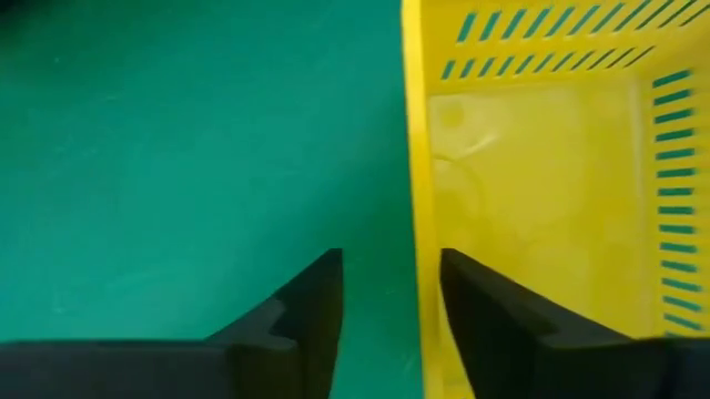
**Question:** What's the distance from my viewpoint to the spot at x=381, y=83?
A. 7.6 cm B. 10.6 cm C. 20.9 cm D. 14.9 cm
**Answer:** D

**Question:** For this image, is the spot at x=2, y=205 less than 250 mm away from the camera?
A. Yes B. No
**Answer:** A

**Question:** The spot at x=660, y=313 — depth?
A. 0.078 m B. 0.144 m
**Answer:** B

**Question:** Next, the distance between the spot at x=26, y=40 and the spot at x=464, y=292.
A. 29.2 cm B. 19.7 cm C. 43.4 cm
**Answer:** B

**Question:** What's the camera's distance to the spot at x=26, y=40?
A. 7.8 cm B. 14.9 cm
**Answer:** B

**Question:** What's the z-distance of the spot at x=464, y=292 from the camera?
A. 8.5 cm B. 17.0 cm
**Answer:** A

